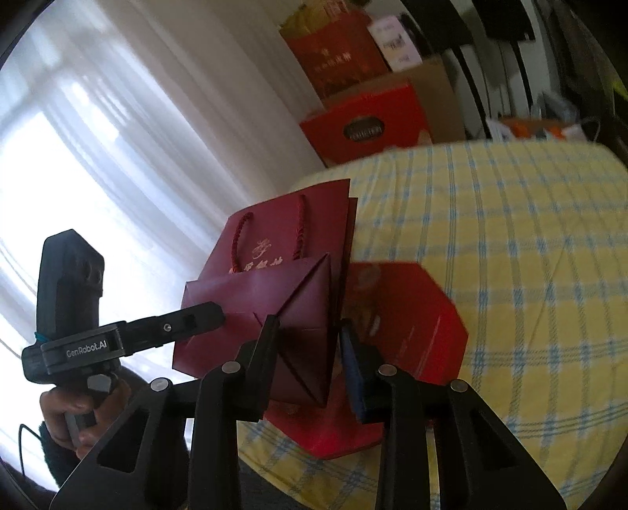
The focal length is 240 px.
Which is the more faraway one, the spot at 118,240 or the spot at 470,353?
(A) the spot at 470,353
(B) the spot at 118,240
(B)
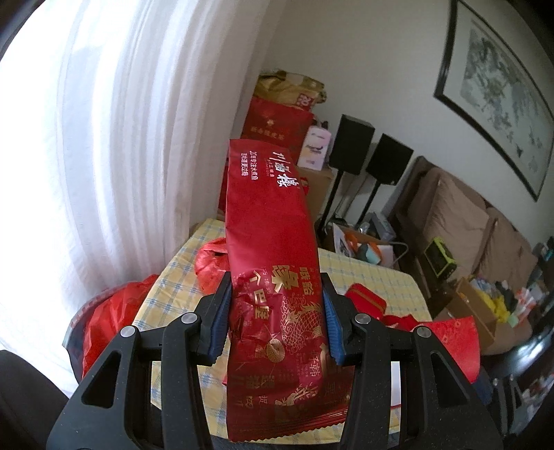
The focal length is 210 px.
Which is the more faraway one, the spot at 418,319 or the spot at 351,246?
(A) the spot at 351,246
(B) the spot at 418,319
(A)
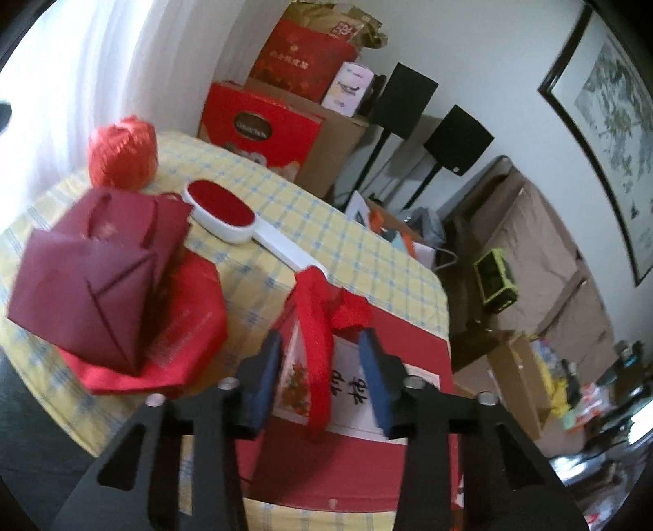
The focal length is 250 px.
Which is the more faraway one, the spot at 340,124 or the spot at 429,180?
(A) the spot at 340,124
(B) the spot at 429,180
(B)
